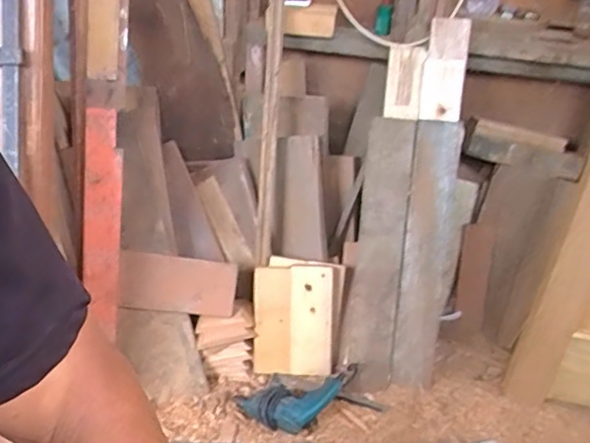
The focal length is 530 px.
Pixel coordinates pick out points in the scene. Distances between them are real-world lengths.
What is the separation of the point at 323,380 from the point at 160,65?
0.945 metres

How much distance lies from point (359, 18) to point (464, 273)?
0.774 meters

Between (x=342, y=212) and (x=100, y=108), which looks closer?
(x=100, y=108)

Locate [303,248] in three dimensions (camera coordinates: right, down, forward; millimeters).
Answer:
(24, 76, 1489)

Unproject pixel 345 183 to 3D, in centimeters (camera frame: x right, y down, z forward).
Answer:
(14.5, -10.9, 153.3)

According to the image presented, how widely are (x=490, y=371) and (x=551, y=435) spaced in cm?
20.8

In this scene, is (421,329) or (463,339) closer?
(421,329)

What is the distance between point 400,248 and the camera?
130.7cm

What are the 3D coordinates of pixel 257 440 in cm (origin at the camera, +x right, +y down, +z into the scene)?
(-8.5, 49.8, 121.0)

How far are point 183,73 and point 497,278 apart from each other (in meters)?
1.097

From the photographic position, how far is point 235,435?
4.024 feet

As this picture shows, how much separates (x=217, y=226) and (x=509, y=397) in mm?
877

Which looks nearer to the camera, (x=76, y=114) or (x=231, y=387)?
(x=76, y=114)

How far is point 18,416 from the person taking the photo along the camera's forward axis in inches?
10.81

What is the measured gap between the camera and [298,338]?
1369 millimetres

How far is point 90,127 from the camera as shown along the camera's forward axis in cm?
112.2

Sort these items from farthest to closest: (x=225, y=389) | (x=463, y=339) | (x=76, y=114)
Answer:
(x=463, y=339) > (x=225, y=389) > (x=76, y=114)

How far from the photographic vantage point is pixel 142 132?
1416 mm

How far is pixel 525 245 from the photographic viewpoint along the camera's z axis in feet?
5.151

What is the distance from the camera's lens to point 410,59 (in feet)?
4.240

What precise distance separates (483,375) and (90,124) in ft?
3.729

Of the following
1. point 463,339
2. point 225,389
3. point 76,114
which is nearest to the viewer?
point 76,114

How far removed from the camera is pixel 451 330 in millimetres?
1536
